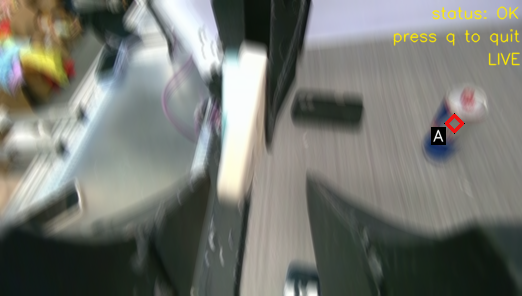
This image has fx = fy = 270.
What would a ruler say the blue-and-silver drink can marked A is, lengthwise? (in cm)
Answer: Around 13.3 cm
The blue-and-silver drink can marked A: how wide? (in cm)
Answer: Around 5.8 cm
